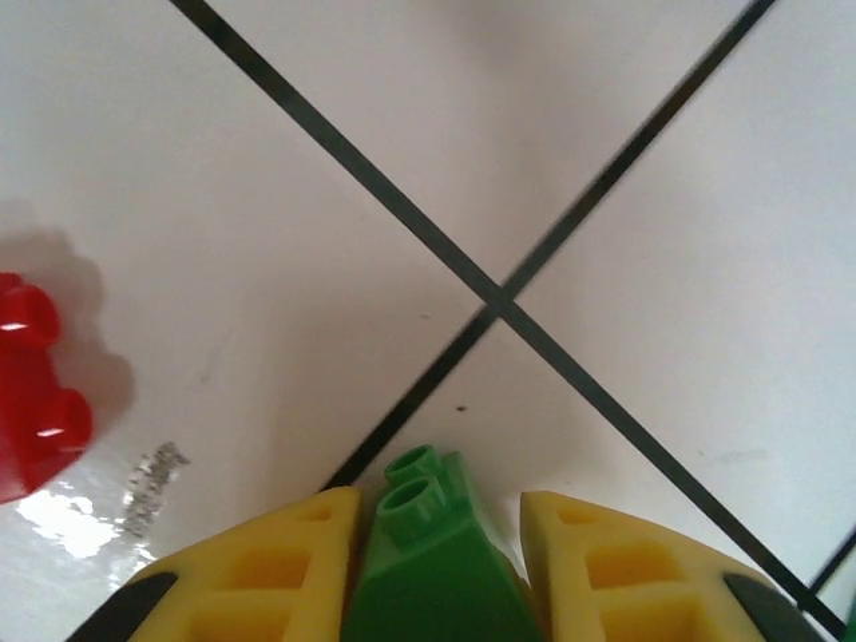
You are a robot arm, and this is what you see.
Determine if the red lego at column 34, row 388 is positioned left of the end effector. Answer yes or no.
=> Yes
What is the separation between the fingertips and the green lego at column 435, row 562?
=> Roughly 0.029 m
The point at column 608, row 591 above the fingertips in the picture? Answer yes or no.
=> No
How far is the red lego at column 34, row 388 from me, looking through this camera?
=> Roughly 0.080 m
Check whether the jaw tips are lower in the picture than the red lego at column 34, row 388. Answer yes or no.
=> Yes
